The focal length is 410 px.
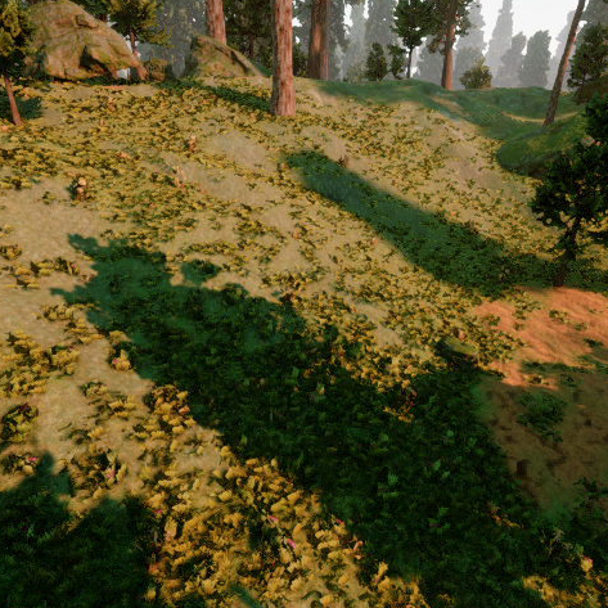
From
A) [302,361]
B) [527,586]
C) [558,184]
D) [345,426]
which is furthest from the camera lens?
[558,184]

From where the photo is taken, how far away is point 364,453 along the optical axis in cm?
1020

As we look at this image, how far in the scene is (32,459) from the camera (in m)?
7.67

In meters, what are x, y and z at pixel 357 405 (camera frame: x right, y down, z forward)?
(1.53, 2.83, 11.19)

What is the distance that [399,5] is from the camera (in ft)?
132

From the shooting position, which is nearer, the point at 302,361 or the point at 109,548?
the point at 109,548

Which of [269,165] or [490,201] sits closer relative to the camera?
[269,165]

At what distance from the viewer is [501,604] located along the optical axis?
736 cm

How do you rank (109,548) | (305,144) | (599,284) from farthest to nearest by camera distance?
(305,144) → (599,284) → (109,548)

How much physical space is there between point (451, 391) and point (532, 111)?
37.3 metres

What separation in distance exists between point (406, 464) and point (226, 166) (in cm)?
1641

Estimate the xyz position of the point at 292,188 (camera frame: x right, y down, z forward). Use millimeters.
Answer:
(-495, -5924, 21654)

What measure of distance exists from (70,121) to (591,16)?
98.7 metres

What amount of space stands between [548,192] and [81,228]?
1958 centimetres

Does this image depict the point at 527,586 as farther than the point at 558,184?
No

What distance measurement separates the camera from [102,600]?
612 cm

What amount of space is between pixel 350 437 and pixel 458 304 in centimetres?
1057

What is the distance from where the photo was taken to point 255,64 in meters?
39.5

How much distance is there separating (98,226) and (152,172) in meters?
4.50

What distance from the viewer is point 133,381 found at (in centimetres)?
1046

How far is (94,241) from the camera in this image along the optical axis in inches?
570

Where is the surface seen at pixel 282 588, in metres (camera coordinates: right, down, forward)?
(-0.36, 4.90, 6.92)

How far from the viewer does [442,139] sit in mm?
31165
